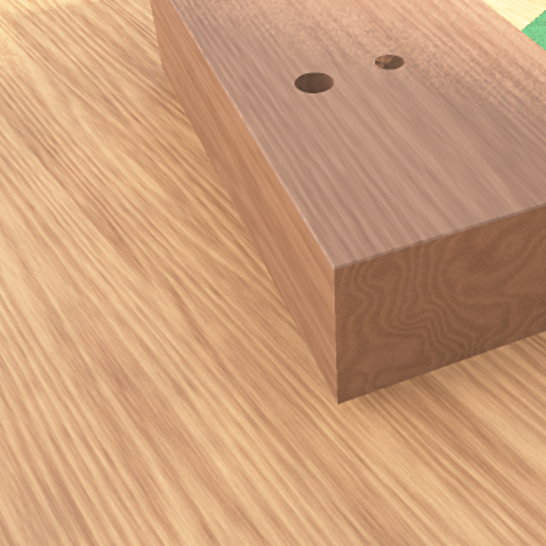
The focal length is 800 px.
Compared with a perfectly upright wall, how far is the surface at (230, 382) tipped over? 90 degrees.
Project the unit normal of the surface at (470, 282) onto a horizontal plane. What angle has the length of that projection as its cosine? 0 degrees.
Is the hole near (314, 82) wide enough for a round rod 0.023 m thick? Nope.
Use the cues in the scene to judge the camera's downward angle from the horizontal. 44 degrees.
